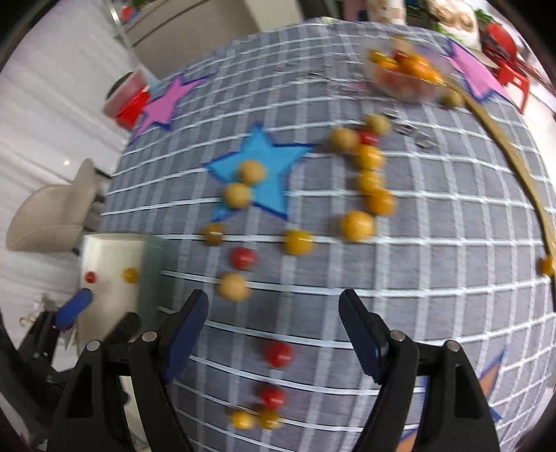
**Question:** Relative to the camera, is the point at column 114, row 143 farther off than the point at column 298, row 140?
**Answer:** Yes

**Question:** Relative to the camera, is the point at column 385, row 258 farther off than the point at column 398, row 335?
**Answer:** Yes

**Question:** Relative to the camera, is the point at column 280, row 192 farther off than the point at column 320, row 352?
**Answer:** Yes

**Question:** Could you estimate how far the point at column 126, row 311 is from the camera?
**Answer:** 22.9 cm

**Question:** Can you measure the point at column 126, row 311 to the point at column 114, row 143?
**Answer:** 164.3 cm

